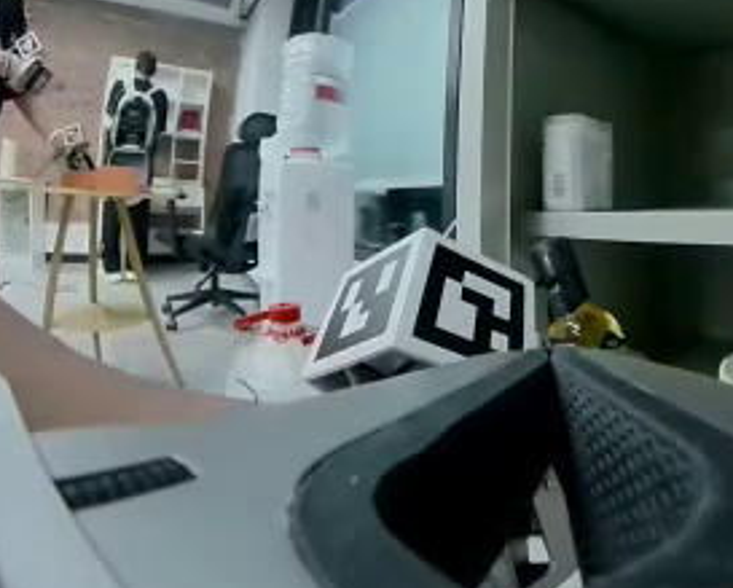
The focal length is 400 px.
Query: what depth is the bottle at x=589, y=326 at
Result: about 0.8 feet
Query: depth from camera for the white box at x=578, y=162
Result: about 0.9 feet
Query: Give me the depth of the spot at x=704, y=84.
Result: about 1.2 feet
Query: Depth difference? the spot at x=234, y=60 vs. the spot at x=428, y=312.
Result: about 12.8 feet
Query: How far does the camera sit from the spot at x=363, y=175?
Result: about 7.6 feet
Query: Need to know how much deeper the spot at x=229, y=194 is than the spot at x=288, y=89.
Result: about 2.7 feet
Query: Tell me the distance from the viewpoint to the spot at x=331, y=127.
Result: about 4.9 feet
